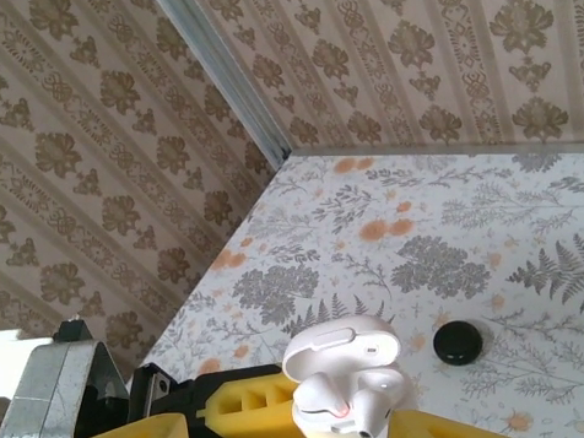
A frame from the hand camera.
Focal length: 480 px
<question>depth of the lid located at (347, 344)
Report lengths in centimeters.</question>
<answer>17.5 cm</answer>
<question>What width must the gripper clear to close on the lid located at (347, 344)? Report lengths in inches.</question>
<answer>0.8 in</answer>
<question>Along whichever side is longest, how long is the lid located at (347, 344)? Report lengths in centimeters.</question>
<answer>4.2 cm</answer>
